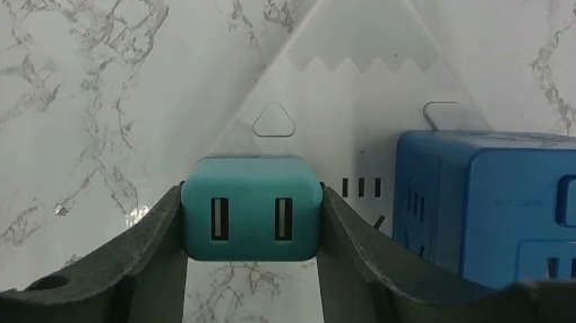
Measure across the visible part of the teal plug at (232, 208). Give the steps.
Real span ~ 3.9 cm
Opposite edges: (182, 208), (320, 208)
Span in the image = 320 - 182 = 138 px
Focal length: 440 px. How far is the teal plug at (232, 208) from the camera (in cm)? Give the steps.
Distance from the camera = focal length * real span / span in the image = 440 * 3.9 / 138 = 12.4 cm
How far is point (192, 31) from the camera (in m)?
0.215
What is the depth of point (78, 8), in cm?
21.6
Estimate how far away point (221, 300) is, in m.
0.195
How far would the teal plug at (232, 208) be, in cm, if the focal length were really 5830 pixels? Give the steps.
Distance from the camera = focal length * real span / span in the image = 5830 * 3.9 / 138 = 164.8 cm
